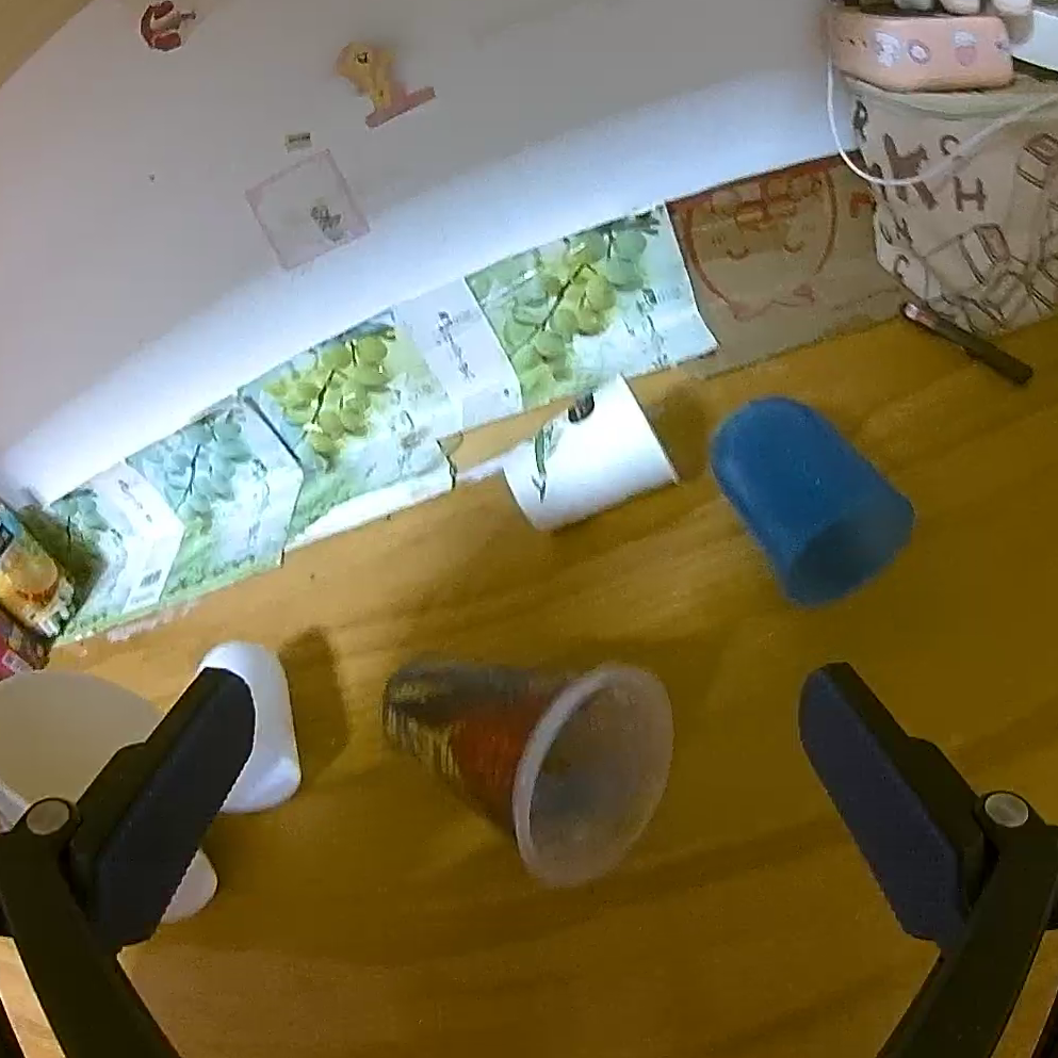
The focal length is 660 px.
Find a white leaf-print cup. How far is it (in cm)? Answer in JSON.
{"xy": [589, 459], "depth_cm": 34.3}
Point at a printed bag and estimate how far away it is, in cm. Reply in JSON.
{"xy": [999, 209], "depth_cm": 29.7}
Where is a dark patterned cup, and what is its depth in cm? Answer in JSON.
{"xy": [520, 752], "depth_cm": 21.1}
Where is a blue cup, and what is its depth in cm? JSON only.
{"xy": [808, 507], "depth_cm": 26.7}
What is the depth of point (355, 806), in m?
0.307
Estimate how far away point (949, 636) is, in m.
0.248
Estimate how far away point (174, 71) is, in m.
0.338
